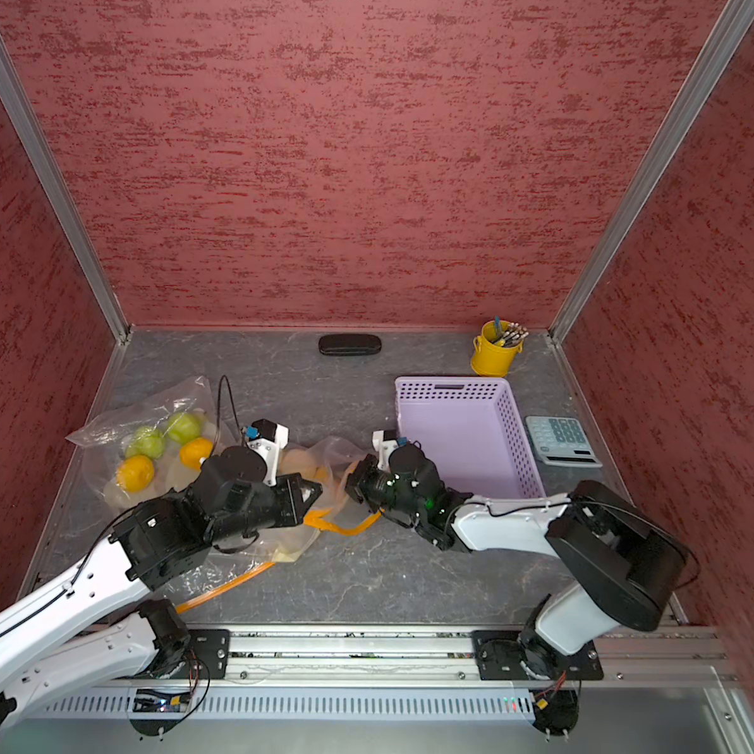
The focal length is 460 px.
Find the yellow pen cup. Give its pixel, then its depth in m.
(493, 352), 1.075 m
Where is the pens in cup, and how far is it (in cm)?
(507, 334), 99.7 cm
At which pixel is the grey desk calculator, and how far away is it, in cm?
(559, 441), 100.0 cm
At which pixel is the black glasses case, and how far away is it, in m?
(335, 342), 1.185 m
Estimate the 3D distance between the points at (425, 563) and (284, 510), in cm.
39.4
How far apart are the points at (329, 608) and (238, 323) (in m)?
0.75
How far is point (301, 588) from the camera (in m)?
0.82
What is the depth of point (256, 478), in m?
0.51
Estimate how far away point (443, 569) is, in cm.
84.8
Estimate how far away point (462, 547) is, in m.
0.66
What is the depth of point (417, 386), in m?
1.04
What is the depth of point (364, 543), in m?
0.88
